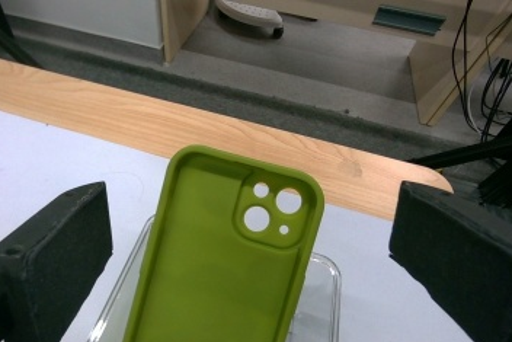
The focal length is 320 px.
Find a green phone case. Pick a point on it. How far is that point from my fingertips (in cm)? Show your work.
Where the fingertips would meet: pixel (248, 192), depth ≈ 11.2 cm
Green phone case: pixel (223, 269), depth ≈ 15.7 cm
Ahead = object depth - fingertip depth = 15.7 - 11.2 = 4.5 cm
Right of the fingertips ≈ -0.9 cm
Down from the fingertips ≈ 4.1 cm
Distance = sqrt(ahead^2 + right^2 + down^2) = sqrt(4.5^2 + (-0.9)^2 + 4.1^2) = 6.2 cm
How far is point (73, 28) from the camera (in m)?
1.47
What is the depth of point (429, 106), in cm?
132.0
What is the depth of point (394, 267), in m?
0.23
